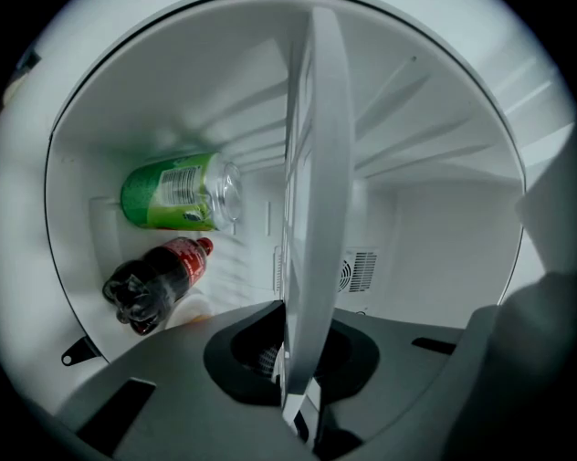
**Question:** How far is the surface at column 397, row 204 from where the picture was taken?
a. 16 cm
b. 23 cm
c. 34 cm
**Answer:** b

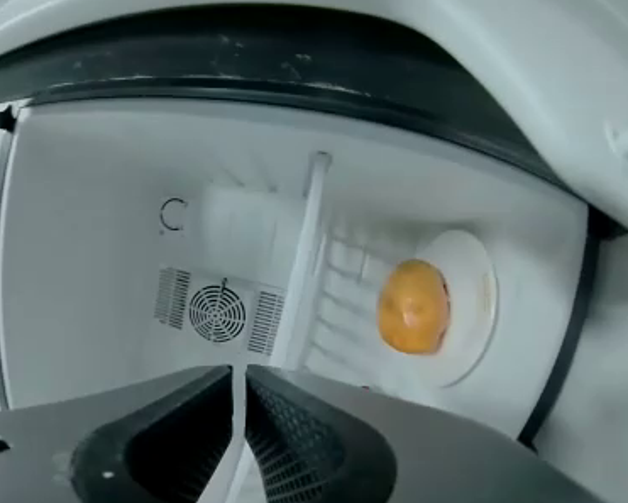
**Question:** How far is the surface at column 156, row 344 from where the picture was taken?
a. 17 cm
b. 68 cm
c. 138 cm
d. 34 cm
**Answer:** d

